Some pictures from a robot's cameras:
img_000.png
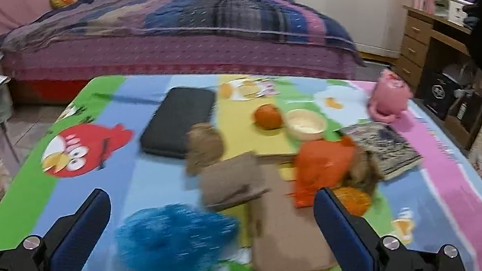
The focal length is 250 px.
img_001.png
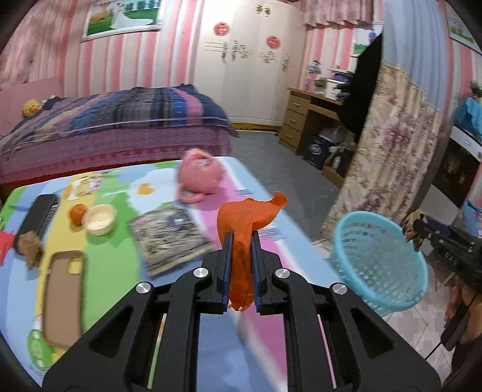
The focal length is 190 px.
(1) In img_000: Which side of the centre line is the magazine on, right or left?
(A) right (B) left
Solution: (A)
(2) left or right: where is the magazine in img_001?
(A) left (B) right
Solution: (A)
